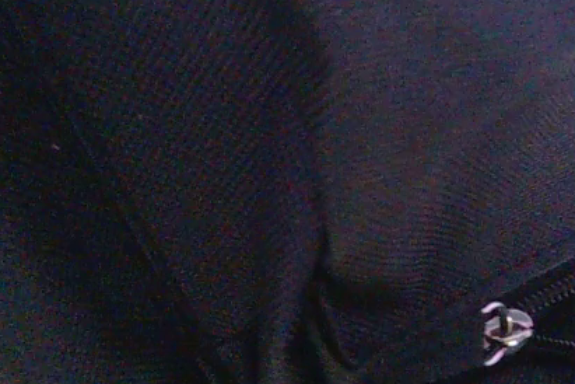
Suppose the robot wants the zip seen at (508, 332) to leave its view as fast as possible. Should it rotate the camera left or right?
Left
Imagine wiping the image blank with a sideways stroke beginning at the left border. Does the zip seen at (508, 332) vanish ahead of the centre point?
No
